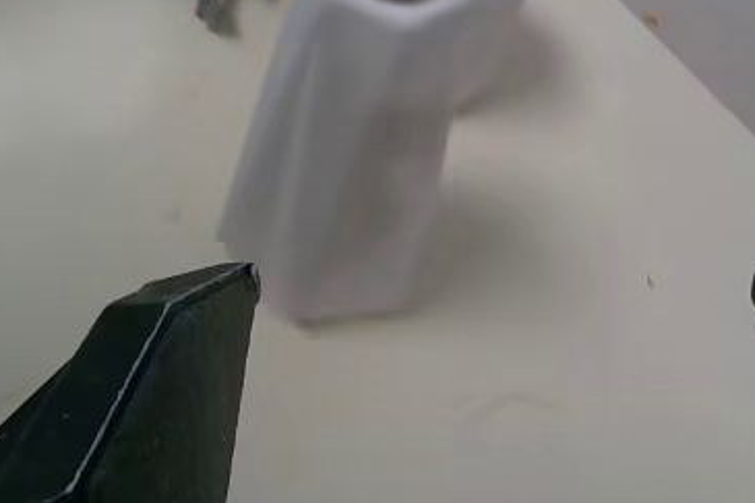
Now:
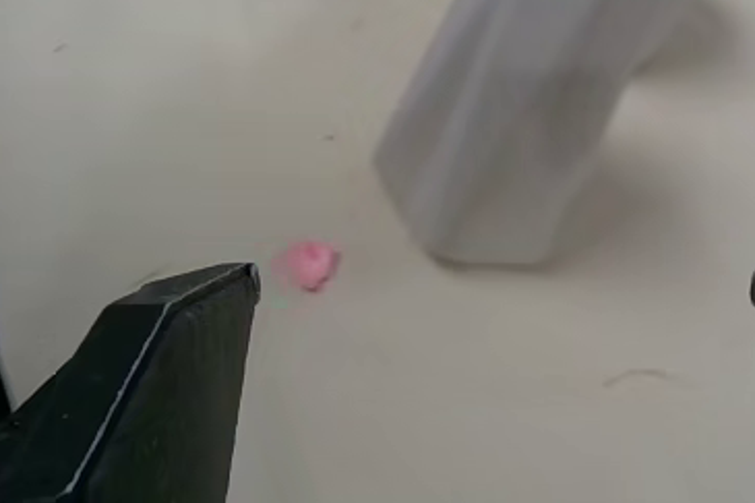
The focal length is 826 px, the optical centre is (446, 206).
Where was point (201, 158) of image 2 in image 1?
[41, 256]
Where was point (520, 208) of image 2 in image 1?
[365, 262]
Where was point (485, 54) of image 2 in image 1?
[301, 123]
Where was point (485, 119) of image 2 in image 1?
[313, 183]
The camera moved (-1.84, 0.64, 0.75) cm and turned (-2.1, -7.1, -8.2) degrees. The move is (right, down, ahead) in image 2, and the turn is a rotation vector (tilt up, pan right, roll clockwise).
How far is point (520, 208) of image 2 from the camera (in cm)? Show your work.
Match in image 1: (365, 262)
Lens distortion: small
With the camera's turn undone = (365, 262) rotated by (2.1, 7.1, 8.2) degrees = (462, 227)
Disparity in x = 462 − 520 = -58 px
Pixels from centre = 462 − 446 = 16 px
Depth = (focal length × move right − pixels from centre × move ahead) ÷ disparity = (826 × (-1.84) − 16 × 0.75) ÷ (-58) = (-1519.84 − 12) ÷ (-58) = -1531.84 ÷ (-58) = 26.4 cm
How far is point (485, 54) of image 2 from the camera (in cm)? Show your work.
Match in image 1: (301, 123)
Lens distortion: small
With the camera's turn undone = (301, 123) rotated by (2.1, 7.1, 8.2) degrees = (419, 81)
Disparity in x = 419 − 485 = -66 px
Pixels from centre = 419 − 446 = -27 px
Depth = (focal length × move right − pixels from centre × move ahead) ÷ disparity = (826 × (-1.84) − (-27) × 0.75) ÷ (-66) = (-1519.84 − (-20.25)) ÷ (-66) = -1499.59 ÷ (-66) = 22.7 cm
